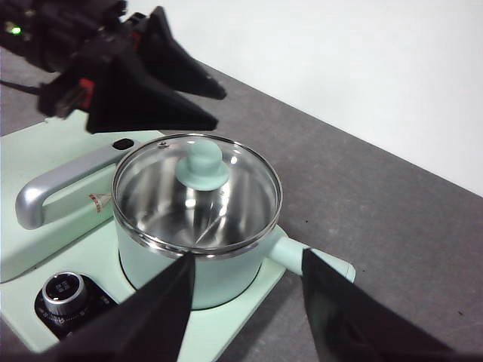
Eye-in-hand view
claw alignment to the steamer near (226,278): left 1.9cm, down 11.8cm
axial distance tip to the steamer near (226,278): 14.5cm
